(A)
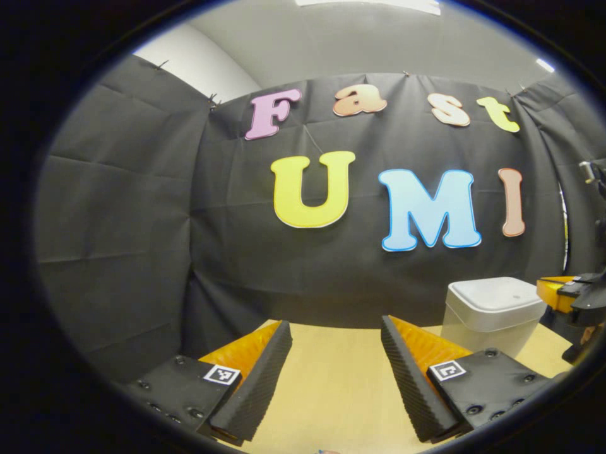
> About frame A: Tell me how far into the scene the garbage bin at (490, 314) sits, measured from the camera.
212 mm
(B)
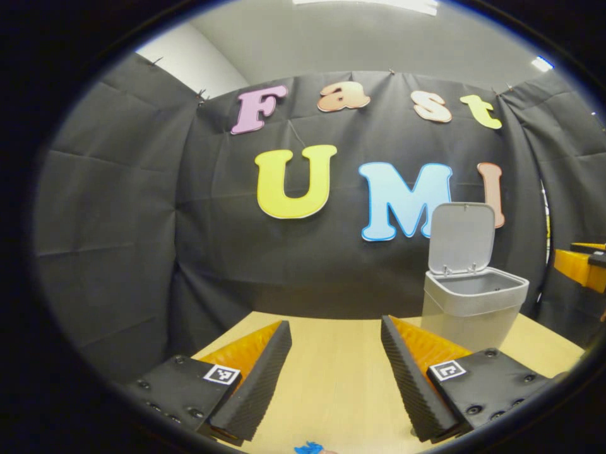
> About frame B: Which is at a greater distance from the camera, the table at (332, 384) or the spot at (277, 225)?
the spot at (277, 225)
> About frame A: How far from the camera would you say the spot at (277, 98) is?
954 mm
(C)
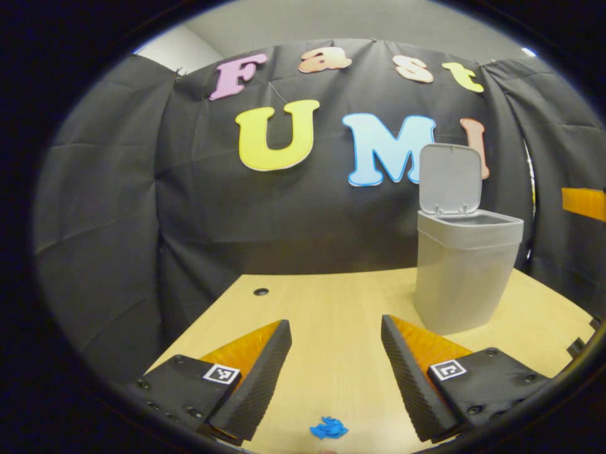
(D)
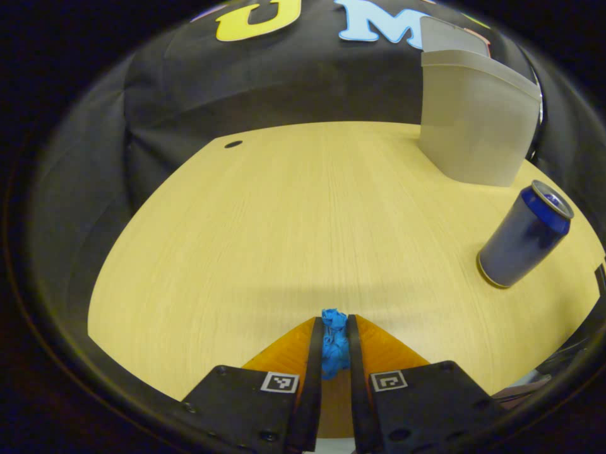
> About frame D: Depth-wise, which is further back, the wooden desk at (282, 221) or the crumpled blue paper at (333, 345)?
the wooden desk
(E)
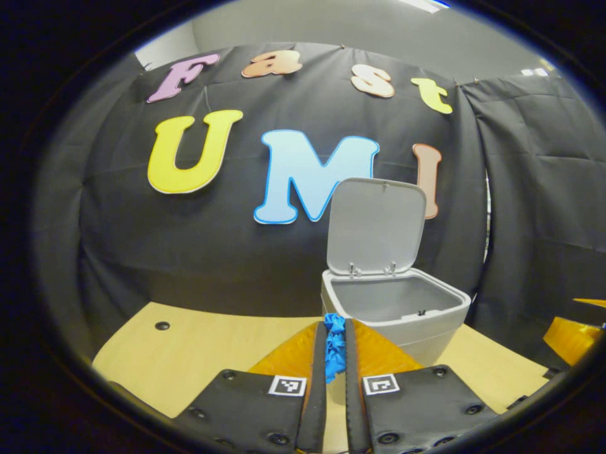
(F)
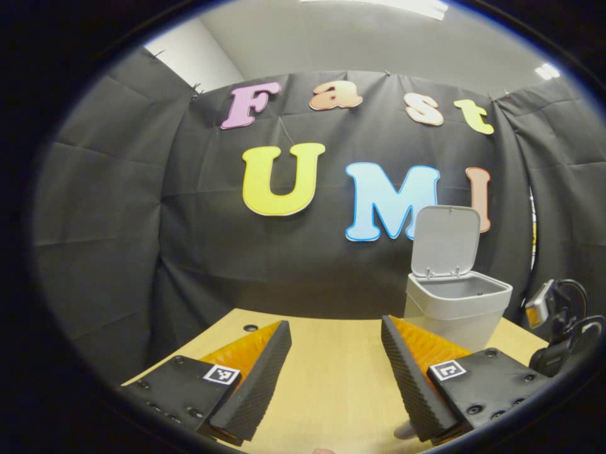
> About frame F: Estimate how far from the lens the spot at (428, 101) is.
756 mm
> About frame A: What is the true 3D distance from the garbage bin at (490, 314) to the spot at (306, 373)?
522 mm
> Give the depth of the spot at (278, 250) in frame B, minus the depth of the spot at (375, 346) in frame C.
480 mm
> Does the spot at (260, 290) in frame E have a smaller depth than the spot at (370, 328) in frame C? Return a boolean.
false
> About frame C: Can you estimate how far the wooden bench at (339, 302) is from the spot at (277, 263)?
371 mm
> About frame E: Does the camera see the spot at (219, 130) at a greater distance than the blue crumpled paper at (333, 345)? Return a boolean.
true
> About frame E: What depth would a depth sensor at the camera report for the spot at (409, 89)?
711 mm
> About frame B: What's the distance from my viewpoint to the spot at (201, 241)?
918 mm
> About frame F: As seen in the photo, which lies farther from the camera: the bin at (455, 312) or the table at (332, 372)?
the table
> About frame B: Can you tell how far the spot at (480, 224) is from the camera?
421 mm
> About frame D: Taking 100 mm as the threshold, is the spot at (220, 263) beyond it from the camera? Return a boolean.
true
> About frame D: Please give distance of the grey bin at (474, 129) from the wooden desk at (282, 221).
349 mm
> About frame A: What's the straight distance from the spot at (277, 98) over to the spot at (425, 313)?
1467 mm
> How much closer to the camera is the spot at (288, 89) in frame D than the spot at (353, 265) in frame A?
208 mm
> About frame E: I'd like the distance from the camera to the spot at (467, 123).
776 mm
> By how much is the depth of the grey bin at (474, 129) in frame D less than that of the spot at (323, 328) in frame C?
263 mm
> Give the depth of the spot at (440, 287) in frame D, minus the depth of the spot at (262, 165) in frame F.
-673 mm
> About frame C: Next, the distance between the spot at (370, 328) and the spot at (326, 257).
442 mm
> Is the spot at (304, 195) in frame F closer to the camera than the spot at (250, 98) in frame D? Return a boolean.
false
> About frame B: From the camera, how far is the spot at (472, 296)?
257 mm
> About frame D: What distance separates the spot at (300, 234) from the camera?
233 mm
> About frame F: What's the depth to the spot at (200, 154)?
898 mm
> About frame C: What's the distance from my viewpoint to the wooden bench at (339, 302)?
588 mm
